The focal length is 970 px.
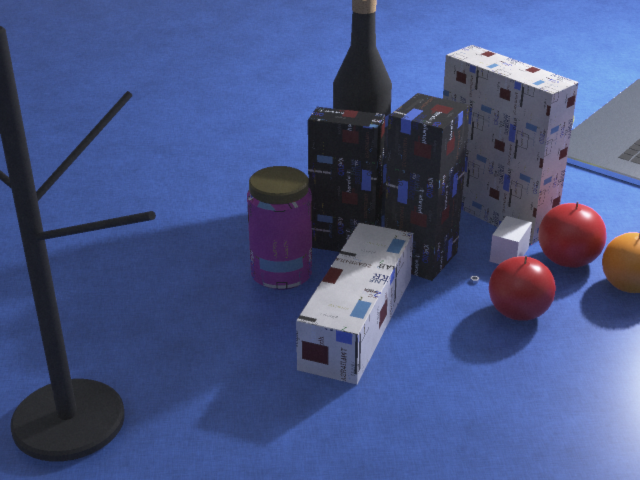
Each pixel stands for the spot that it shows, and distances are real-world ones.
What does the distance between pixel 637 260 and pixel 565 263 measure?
9.4cm

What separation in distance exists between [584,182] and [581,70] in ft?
1.38

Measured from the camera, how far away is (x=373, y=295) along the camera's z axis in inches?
41.67

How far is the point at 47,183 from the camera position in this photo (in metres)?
0.86

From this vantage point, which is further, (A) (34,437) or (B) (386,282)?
(B) (386,282)

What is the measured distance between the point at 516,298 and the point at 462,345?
81 mm

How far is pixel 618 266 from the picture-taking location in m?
1.15

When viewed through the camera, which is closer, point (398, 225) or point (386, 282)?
point (386, 282)

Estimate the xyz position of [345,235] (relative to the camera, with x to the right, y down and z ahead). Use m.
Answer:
(0.033, -0.006, 1.239)

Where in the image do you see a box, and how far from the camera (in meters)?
(354, 303), 1.046 meters

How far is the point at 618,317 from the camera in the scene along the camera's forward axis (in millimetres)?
1136

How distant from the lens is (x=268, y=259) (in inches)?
45.57

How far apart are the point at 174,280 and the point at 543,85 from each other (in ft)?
1.68

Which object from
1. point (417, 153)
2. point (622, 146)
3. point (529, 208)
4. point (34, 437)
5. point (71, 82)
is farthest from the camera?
point (71, 82)

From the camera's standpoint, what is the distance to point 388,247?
1139mm

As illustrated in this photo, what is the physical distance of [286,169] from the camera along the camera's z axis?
3.803 feet

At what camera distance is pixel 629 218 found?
1.32m

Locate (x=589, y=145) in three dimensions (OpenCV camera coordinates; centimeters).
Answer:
(41.1, -14.4, 147.9)

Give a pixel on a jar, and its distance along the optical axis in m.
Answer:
(280, 227), 1.130 m
